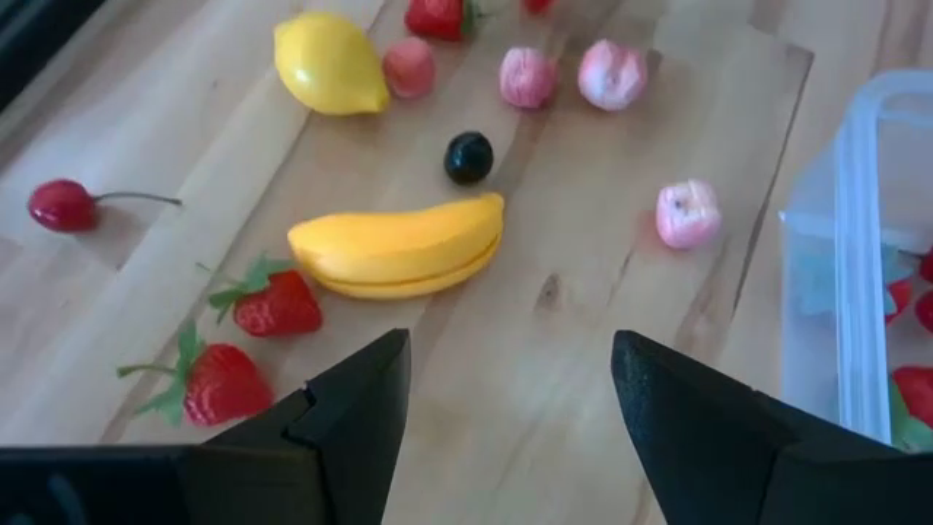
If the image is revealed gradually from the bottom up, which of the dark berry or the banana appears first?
the banana

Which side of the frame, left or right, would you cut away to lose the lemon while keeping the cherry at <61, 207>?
right

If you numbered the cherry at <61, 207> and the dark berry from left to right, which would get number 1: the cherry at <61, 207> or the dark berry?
the cherry

